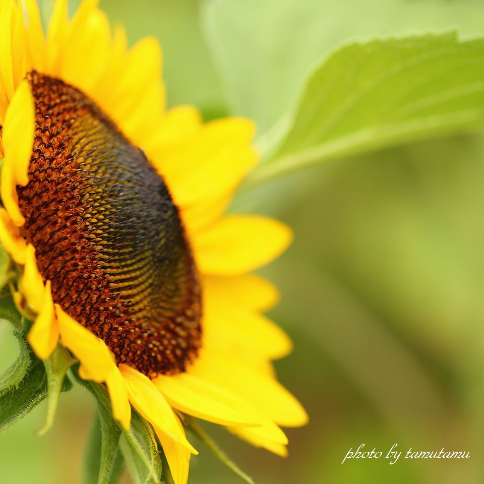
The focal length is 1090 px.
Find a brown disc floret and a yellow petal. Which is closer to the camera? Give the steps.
Brown disc floret: pixel (109, 233), depth ≈ 33.3 cm
Yellow petal: pixel (95, 363), depth ≈ 27.6 cm
Compare the depths: 27.6 < 33.3
Answer: yellow petal
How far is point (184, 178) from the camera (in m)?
0.418
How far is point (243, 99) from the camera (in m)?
0.481
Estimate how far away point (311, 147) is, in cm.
44.3
